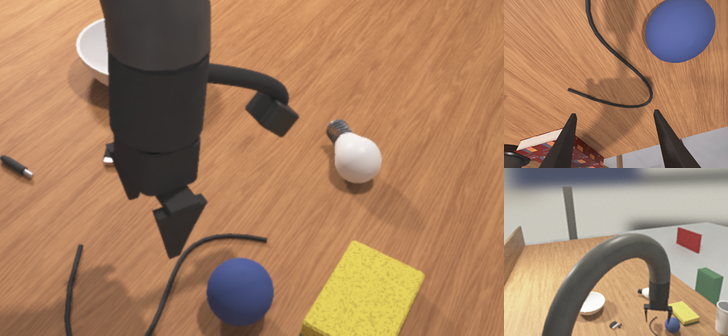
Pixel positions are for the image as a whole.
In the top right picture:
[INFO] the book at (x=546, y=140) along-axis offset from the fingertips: 0.06 meters.
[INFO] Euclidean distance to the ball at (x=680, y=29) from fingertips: 0.08 meters.
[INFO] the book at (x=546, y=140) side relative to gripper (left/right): Left.
